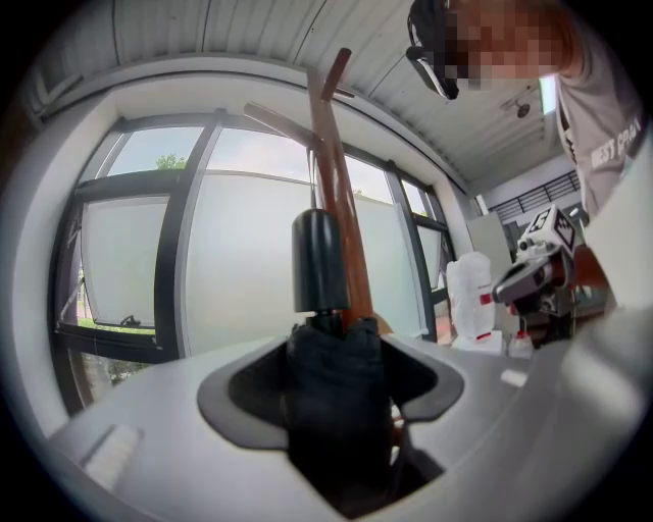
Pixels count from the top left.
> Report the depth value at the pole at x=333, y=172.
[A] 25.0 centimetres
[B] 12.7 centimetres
B
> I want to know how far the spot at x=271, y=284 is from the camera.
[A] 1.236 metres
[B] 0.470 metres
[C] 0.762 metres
C
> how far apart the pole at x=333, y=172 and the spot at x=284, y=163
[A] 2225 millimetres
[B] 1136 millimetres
B
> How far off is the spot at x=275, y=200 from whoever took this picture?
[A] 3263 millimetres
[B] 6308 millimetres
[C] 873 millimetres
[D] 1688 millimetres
C
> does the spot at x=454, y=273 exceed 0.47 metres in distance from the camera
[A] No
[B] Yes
B
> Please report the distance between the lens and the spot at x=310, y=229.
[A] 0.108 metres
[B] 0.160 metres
A
